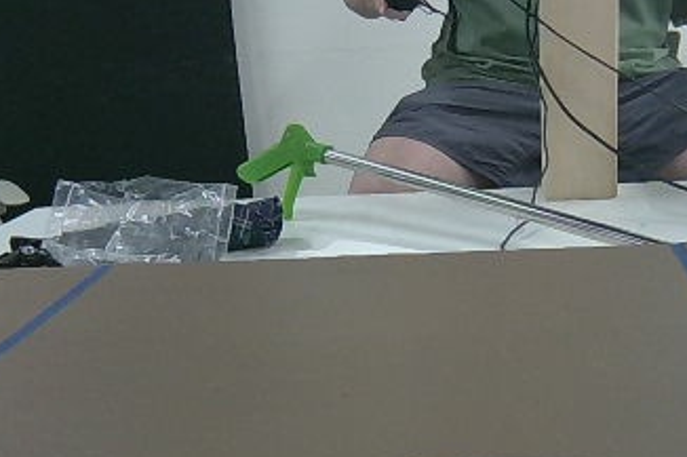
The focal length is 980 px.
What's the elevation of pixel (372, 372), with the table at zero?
0.0 centimeters.

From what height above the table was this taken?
18.5 centimeters.

